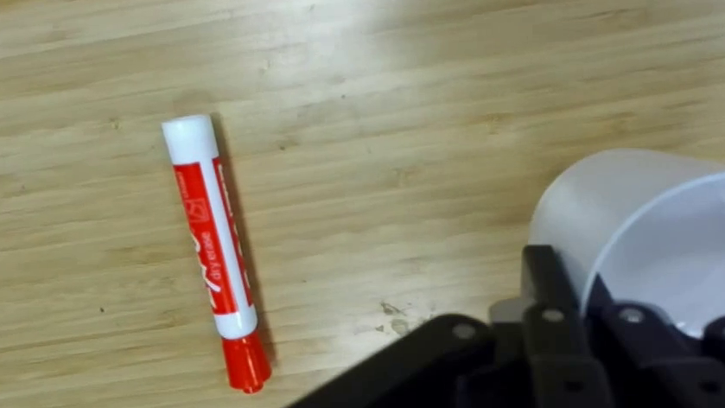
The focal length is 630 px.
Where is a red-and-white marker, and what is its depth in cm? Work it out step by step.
Pixel: (189, 132)
Endpoints: (184, 117), (257, 391)
Size in pixels = √((257 − 184)² + (391 − 117)²) = 284 px
Real size ≈ 12.4 cm
Distance from the camera = focal length × real size ÷ size in pixels = 630 × 12.4 ÷ 284 = 27.5 cm
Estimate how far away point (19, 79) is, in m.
0.258
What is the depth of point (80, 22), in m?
0.252
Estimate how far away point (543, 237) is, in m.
0.196
